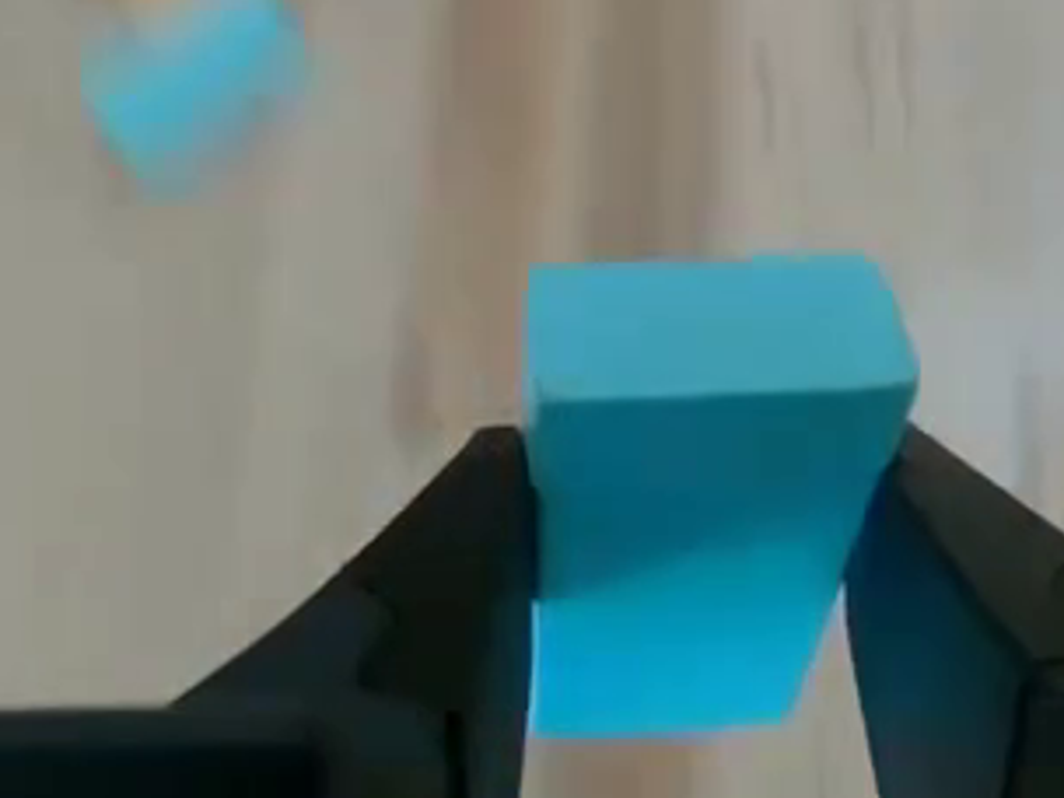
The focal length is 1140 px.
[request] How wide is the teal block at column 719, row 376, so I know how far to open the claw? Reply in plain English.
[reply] Edge to edge, the teal block at column 719, row 376 spans 2.6 centimetres.
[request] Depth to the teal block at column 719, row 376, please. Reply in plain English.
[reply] In this image, the depth of the teal block at column 719, row 376 is roughly 8.3 centimetres.
